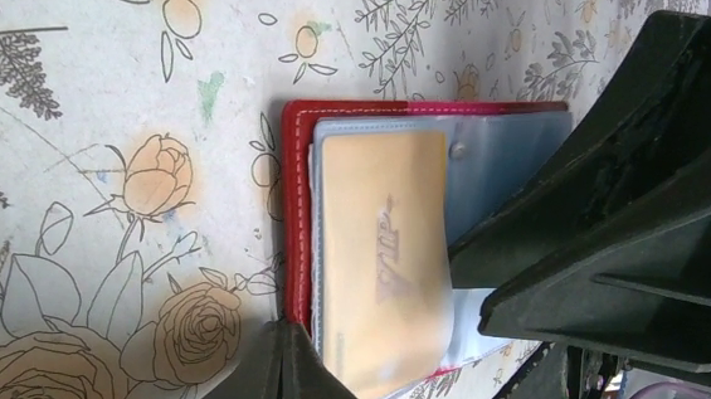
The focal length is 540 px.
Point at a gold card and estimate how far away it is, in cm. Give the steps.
Pixel: (388, 286)
Endpoints: (386, 134), (387, 393)
Size in pixels = sqrt((387 - 386)^2 + (393 - 134)^2) = 259 px
True size: about 8.4 cm
Distance = focal length * true size / size in pixels = 540 * 8.4 / 259 = 17.5 cm
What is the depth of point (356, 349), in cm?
16.5
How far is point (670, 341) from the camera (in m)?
0.177
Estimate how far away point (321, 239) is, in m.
0.147
